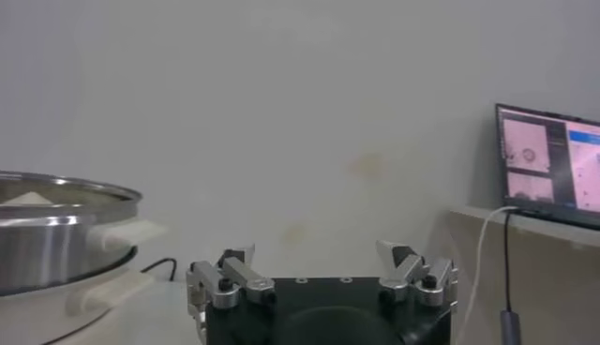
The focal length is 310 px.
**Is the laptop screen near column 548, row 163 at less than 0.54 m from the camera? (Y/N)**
N

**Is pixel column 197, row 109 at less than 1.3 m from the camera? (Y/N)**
Y

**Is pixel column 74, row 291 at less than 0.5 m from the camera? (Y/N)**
Y

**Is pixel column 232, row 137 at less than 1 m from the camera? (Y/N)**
Y

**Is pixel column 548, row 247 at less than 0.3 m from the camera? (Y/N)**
N

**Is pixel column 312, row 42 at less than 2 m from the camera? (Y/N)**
Y

